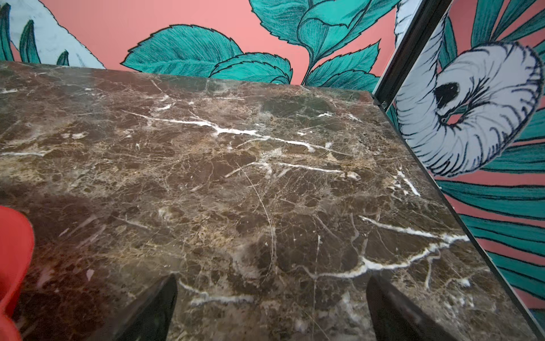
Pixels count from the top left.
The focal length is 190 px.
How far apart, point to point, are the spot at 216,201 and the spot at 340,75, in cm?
33.4
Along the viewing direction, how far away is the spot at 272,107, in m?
0.321
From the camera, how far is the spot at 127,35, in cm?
31.1
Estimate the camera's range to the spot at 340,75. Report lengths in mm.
376
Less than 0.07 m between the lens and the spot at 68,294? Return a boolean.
false
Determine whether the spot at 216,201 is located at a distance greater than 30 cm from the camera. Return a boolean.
false
